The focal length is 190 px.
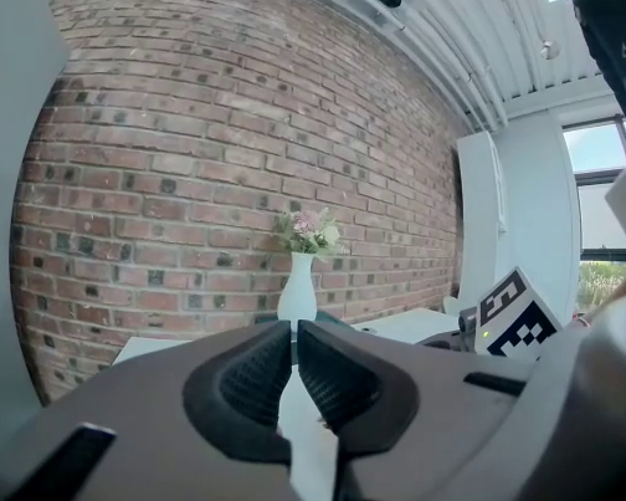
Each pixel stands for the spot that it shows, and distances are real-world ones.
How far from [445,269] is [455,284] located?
279mm

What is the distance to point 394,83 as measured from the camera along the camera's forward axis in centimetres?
87.5

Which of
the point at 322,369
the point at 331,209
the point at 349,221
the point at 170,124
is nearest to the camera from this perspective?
the point at 322,369

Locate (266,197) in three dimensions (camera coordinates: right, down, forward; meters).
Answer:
(-0.138, -0.159, 0.532)

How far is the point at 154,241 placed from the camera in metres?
0.39

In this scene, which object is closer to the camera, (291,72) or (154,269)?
(154,269)

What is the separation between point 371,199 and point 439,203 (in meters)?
0.70

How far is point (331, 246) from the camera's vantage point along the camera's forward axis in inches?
20.02

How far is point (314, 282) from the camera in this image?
64.5 cm

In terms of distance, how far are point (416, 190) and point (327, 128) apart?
0.64 m

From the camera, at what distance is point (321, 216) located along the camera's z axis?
0.47 metres

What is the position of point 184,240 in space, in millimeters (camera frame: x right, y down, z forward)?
(-334, -20, 424)

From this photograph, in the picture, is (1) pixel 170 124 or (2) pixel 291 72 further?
(2) pixel 291 72

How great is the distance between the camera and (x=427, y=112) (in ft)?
3.59

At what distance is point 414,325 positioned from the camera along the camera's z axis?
0.75 metres

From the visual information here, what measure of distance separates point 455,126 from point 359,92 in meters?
1.49

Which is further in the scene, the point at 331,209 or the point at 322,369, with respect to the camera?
the point at 331,209

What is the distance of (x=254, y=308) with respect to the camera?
21.23 inches

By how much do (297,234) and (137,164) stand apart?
46.8 centimetres

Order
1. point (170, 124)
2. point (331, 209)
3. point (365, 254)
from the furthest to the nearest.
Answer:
point (365, 254) > point (331, 209) > point (170, 124)

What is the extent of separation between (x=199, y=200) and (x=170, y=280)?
8.93 inches

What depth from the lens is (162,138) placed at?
0.36 meters

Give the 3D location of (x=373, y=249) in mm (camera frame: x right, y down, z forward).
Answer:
(256, -3, 789)
